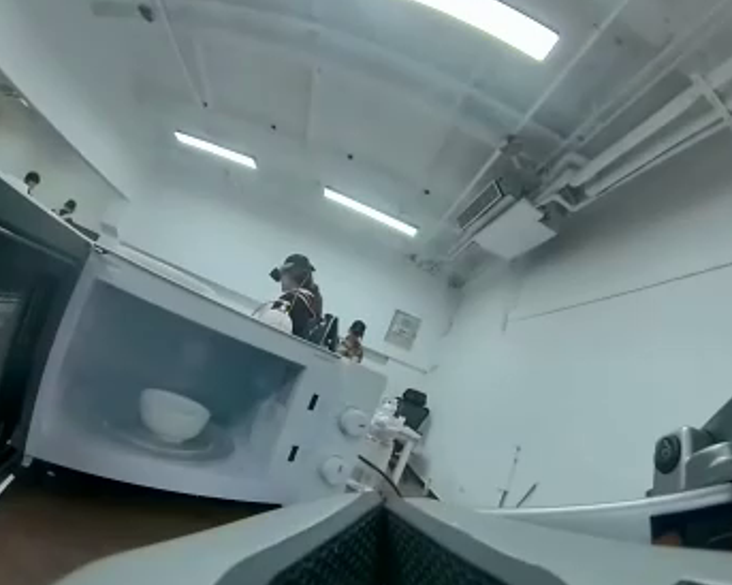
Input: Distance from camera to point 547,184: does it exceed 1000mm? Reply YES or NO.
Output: YES
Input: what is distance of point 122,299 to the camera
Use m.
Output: 0.312m
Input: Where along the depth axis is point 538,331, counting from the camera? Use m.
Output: 2.600m
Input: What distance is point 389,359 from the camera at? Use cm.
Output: 455.4cm
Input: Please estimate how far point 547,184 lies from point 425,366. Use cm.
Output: 306.4cm
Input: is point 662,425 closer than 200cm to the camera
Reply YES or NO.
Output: YES
